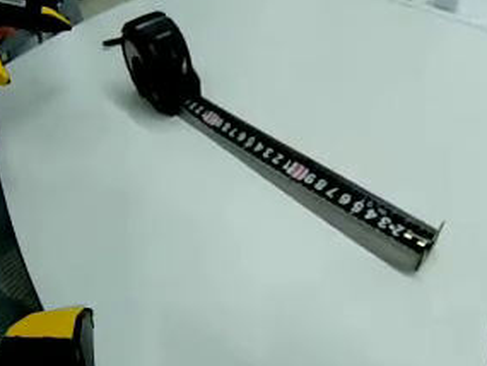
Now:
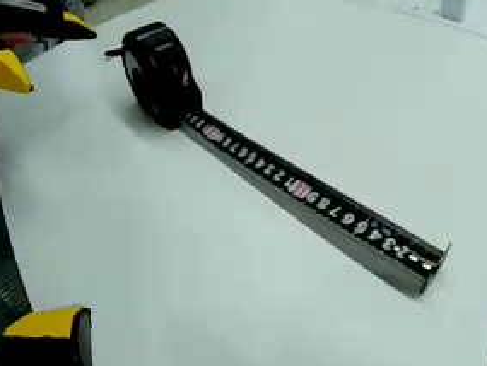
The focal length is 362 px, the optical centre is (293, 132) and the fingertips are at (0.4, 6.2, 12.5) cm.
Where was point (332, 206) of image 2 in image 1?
[329, 186]
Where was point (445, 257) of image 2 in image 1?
[438, 235]
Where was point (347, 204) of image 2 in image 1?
[344, 185]
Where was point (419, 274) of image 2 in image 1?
[414, 251]
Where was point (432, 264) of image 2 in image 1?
[426, 241]
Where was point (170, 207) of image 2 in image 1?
[170, 191]
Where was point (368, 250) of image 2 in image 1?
[364, 229]
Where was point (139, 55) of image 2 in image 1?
[139, 44]
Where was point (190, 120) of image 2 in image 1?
[189, 106]
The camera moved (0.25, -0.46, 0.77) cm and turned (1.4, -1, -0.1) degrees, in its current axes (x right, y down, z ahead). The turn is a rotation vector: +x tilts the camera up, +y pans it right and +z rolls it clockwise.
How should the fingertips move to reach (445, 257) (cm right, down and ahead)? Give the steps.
Match in image 1: (438, 235)
Lens distortion: too large to triangulate
Estimated depth ≈ 18.0 cm
Right of the camera ≈ 8.4 cm
Down from the camera ≈ 6.9 cm
From the fingertips = (right, down, depth) - fingertips = (8.4, 6.9, 18.0) - (0.4, 6.2, 12.5) = (8.0, 0.7, 5.5) cm
Between the fingers? no
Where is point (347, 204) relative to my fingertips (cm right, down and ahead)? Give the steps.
Match in image 1: (344, 185)
Lens distortion: small
Corrected for the turn = (344, 185) rotated by (-1.4, 1, 0.1) degrees = (351, 194)
Parallax in y = 194 - 204 = -10 px
Pixels from centre = 194 - 132 = 62 px
Depth = (focal length × move down - pixels from centre × move ahead) / parallax = (362 × (-0.46) - 62 × 0.77) / (-10) = (-166.52 - 47.74) / (-10) = -214.26 / (-10) = 21.4 cm
Right of the camera = (x - centre x) × depth / focal length = (347 - 293) × 21.4 / 362 = 3.2 cm
Down from the camera = (y - centre y) × depth / focal length = (204 - 132) × 21.4 / 362 = 4.3 cm
From the fingertips = (right, down, depth) - fingertips = (3.2, 4.3, 21.4) - (0.4, 6.2, 12.5) = (2.8, -1.9, 8.9) cm
Between the fingers? no
